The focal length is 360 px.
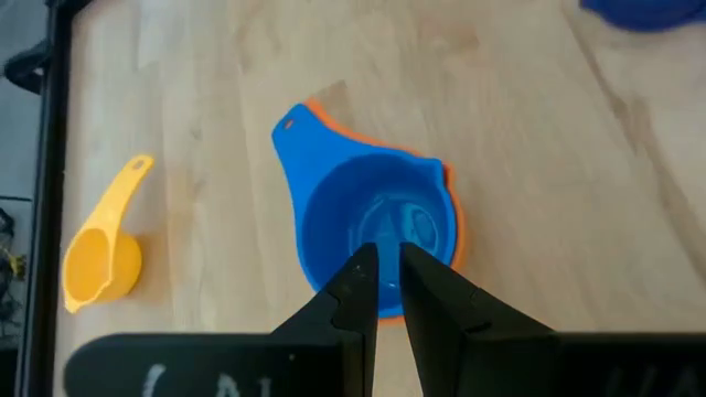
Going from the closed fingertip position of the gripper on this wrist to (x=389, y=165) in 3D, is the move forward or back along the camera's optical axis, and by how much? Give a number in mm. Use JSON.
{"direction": "forward", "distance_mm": 69}

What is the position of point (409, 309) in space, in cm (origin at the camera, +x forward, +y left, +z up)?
(9.1, -1.4, -2.7)

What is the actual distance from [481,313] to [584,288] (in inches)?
5.61

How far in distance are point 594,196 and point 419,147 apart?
0.321 ft

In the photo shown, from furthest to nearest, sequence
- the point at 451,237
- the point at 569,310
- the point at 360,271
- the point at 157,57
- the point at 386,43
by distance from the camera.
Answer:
the point at 157,57 → the point at 386,43 → the point at 569,310 → the point at 451,237 → the point at 360,271

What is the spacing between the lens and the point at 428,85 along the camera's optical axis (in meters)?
0.231

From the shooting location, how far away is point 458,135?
216 millimetres

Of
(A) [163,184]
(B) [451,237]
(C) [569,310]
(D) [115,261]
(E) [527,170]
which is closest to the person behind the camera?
(B) [451,237]

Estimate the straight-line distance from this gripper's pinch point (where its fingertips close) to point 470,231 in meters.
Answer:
0.107

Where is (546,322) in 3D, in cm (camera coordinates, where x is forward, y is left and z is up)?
(17.7, -9.5, -6.0)

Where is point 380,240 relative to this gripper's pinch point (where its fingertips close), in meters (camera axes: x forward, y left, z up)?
(0.100, -0.004, -0.004)

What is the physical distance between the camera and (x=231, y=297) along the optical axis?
10.36 inches

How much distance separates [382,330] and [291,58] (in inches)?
8.52

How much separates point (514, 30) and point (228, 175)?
229mm

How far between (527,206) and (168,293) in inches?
10.84

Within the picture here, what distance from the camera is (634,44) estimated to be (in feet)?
0.609

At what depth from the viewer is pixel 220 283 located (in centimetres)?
27.0

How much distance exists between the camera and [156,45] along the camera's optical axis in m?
0.372

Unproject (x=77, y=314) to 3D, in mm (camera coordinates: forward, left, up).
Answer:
(335, 263, -107)

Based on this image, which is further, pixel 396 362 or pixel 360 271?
pixel 396 362

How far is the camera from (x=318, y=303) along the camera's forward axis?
0.068 m

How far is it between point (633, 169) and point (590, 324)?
3.11 inches

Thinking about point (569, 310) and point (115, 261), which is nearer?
point (569, 310)

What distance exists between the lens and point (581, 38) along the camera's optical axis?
0.648 ft

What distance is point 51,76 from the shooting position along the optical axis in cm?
42.5

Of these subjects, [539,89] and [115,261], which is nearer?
[539,89]

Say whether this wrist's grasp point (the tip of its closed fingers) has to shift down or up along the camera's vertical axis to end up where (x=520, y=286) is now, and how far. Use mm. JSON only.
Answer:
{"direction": "down", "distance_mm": 25}
